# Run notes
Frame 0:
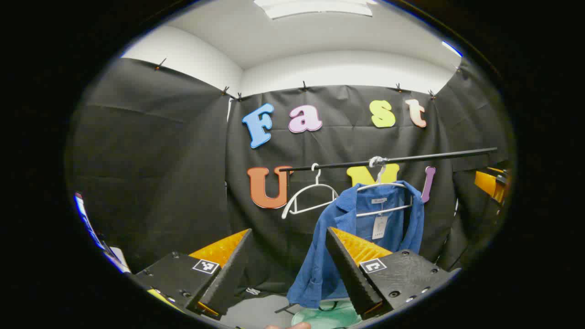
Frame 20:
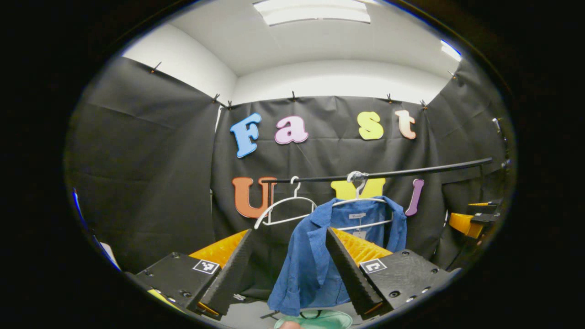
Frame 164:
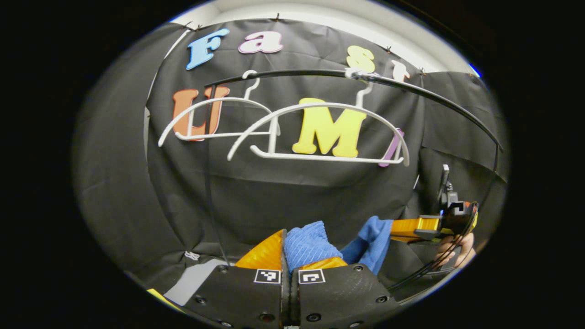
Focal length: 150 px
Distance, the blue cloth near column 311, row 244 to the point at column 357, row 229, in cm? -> 95.1cm.
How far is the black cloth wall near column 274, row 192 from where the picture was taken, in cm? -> 70.7cm.
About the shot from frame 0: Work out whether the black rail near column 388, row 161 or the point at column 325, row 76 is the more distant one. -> The point at column 325, row 76.
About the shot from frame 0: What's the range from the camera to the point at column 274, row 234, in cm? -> 88.8cm.
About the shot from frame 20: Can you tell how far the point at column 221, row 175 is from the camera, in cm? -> 95.9cm.
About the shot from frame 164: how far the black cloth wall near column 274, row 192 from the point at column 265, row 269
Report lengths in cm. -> 64.4cm.
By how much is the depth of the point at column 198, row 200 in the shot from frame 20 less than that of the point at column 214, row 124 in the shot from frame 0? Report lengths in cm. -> 13.5cm.
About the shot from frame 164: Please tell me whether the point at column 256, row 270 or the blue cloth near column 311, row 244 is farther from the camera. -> The blue cloth near column 311, row 244.
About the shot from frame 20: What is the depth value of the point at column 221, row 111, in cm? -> 110.6cm.
